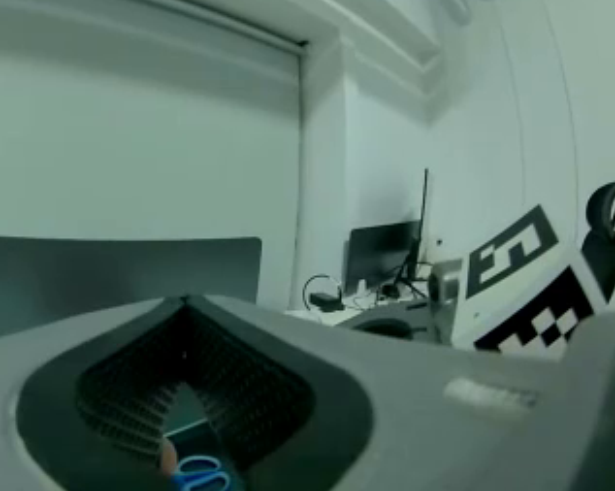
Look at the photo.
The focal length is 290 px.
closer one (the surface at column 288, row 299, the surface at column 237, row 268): the surface at column 237, row 268
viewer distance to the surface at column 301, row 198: 127 centimeters
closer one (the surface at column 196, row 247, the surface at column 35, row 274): the surface at column 35, row 274
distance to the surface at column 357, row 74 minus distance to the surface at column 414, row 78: -49 centimeters
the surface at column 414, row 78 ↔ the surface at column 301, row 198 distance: 117 centimeters
